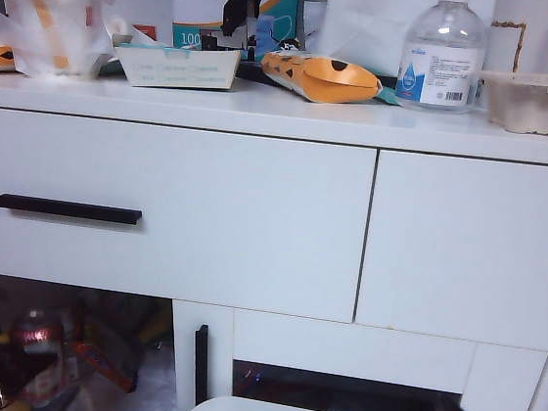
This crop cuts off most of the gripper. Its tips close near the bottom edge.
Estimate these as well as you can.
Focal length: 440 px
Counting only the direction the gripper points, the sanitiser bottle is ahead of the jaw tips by 0.414 m.
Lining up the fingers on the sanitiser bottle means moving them 0.144 m to the right and 0.008 m up.
